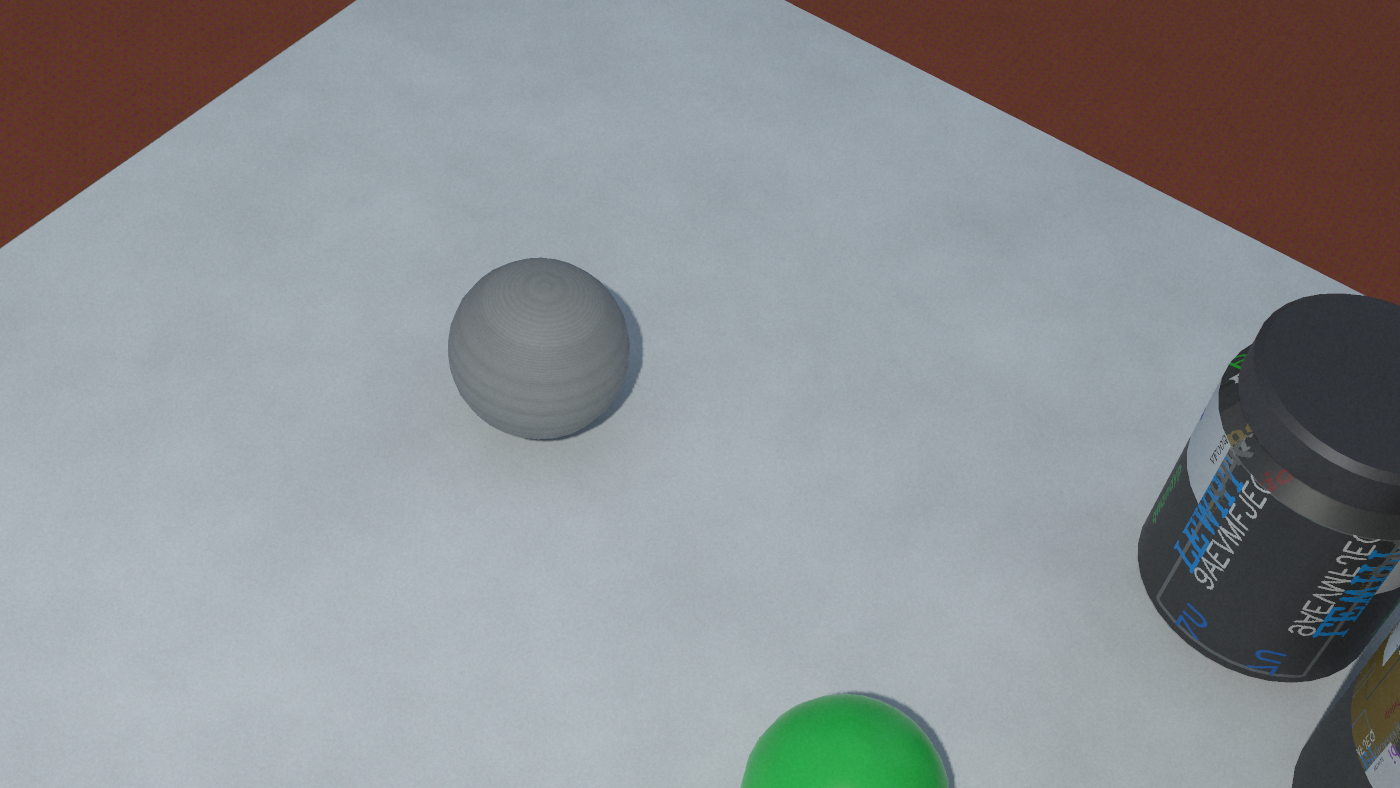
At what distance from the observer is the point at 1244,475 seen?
459mm

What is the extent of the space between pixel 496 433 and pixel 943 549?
0.14 m

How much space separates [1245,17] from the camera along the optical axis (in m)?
1.78

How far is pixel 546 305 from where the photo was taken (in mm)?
494

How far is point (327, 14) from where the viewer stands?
5.255 ft

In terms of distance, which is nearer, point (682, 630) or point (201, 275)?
point (682, 630)

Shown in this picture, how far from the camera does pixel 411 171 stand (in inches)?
23.44

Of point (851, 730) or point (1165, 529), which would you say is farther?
point (1165, 529)

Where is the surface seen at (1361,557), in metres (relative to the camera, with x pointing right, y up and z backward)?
(0.167, -0.041, -0.454)

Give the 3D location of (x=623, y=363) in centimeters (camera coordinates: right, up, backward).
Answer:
(-2.2, 0.9, -51.0)

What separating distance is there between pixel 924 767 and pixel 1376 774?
0.11 meters

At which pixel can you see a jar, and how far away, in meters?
[1288,497], 0.452 meters

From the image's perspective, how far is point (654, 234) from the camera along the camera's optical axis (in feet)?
1.94

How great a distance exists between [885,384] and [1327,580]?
0.15m

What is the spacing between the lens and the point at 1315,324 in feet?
1.53

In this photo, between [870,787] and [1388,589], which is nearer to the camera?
[870,787]

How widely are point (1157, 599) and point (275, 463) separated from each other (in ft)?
0.83

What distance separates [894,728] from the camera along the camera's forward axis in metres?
0.42
